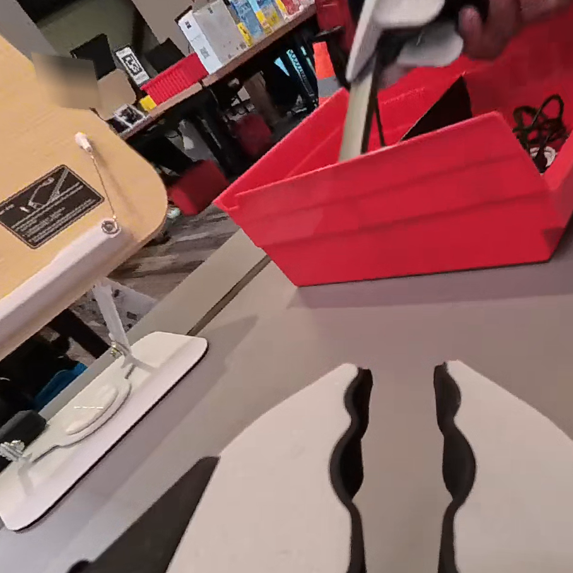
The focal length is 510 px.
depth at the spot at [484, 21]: 391 mm
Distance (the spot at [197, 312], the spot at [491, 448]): 559 mm
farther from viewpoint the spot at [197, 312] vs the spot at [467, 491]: the spot at [197, 312]
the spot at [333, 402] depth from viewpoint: 107 mm
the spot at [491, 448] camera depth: 85 mm
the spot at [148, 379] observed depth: 535 mm
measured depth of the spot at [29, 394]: 2100 mm
